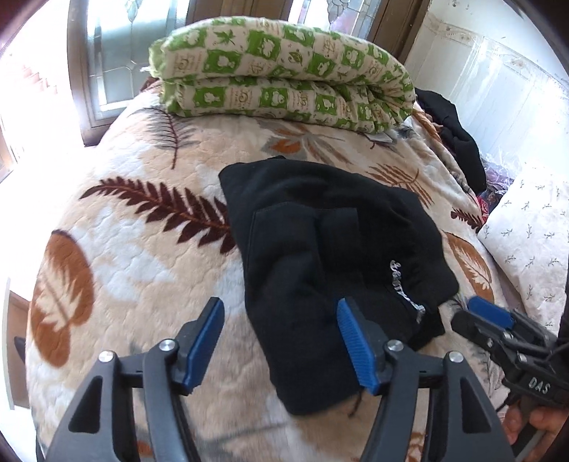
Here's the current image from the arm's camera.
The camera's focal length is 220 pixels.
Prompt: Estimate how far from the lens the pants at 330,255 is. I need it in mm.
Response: The camera is 152 millimetres from the pants at 330,255.

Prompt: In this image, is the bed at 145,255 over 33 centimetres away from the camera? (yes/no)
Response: No

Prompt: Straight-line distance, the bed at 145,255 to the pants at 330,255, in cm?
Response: They're about 14.8 centimetres apart.

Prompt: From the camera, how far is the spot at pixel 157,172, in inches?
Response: About 8.3 inches.

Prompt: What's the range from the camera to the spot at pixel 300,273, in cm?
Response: Close to 13.0 centimetres.

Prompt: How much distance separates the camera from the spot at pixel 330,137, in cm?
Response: That's 34.4 centimetres.

